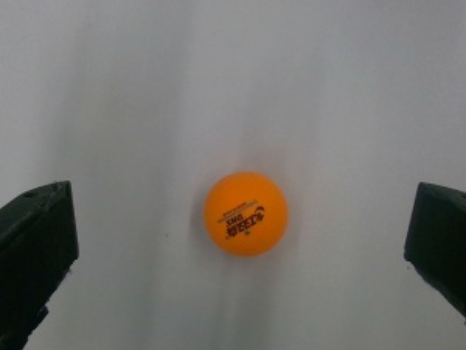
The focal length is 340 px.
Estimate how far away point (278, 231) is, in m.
0.15
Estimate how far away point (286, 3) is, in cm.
18.6
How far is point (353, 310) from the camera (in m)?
0.17
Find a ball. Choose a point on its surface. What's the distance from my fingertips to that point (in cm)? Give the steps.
Where the fingertips would meet: at (240, 193), depth ~ 11.4 cm
Ball: at (247, 213), depth ~ 14.4 cm
Ahead = object depth - fingertip depth = 14.4 - 11.4 = 3.0 cm
Right of the fingertips ~ 0.6 cm
Down from the fingertips ~ 1.1 cm
Distance = sqrt(ahead**2 + right**2 + down**2) = sqrt(3.0**2 + 0.6**2 + 1.1**2) = 3.3 cm
